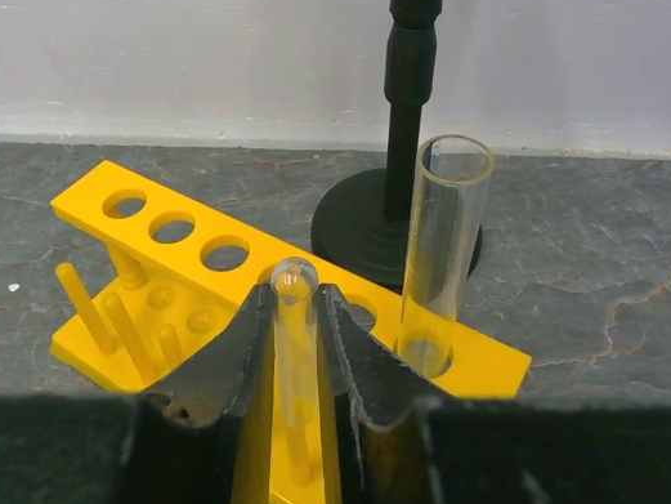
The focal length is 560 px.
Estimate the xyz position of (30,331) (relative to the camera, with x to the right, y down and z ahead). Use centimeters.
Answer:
(-18.4, 4.8, 32.5)

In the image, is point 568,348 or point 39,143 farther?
point 39,143

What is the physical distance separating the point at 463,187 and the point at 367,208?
8.98 inches

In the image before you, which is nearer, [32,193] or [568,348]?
[568,348]

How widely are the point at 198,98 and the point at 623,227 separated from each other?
33.0cm

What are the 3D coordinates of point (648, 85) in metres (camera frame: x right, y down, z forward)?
(0.227, -0.121, 0.412)

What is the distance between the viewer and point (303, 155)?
432 mm

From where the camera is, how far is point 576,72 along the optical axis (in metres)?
0.41

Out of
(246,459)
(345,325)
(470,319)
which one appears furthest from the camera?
(470,319)

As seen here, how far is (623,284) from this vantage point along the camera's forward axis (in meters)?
0.35

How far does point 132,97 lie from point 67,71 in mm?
55

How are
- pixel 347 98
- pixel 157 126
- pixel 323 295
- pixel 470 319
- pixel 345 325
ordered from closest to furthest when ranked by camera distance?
1. pixel 345 325
2. pixel 323 295
3. pixel 470 319
4. pixel 347 98
5. pixel 157 126

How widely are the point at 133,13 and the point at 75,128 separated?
12.7cm

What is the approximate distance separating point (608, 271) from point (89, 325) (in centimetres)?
30.4

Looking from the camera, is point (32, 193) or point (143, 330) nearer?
point (143, 330)

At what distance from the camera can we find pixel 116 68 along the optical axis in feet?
1.42

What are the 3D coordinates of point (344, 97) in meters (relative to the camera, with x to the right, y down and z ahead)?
(0.007, -0.123, 0.438)

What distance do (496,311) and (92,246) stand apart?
0.871 ft

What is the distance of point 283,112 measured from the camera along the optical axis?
453 millimetres

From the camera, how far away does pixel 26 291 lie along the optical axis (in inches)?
13.57

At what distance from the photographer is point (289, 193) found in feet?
1.32

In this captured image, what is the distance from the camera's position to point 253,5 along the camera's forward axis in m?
0.39

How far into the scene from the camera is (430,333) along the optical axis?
0.19 meters
